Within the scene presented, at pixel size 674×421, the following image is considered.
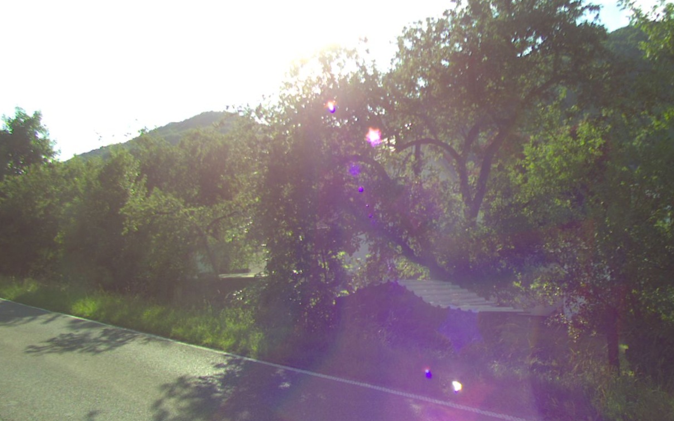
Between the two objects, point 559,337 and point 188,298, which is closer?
point 559,337

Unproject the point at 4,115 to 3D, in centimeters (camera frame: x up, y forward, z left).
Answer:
(512, 3281, 1848)

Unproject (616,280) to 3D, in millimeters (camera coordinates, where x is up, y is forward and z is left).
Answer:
(-867, 6879, -3585)

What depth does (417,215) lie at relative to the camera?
428 inches

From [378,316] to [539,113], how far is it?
481 centimetres

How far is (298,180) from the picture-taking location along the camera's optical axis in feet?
38.0

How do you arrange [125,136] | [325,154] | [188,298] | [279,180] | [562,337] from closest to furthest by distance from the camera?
[279,180], [325,154], [562,337], [188,298], [125,136]

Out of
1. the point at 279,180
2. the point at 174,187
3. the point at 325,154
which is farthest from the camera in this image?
the point at 174,187

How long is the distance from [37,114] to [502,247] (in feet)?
100

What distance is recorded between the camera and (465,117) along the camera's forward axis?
10262 millimetres

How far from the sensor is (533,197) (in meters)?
12.4

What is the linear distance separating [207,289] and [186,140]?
1021cm

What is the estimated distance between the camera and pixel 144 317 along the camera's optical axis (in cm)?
1086

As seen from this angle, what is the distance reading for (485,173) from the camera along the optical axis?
1251 cm

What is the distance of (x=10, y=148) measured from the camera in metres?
31.5

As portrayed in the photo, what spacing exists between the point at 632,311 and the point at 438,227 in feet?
15.3

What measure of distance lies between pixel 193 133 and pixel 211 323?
14553 millimetres

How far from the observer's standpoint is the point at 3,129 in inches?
1297

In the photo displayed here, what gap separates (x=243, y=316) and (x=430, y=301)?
15.2 feet

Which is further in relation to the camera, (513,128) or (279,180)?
(513,128)

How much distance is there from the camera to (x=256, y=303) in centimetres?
1179

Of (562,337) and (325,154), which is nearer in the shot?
(325,154)

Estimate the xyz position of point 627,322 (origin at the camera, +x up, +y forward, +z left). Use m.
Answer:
(-1.34, 6.58, -3.58)
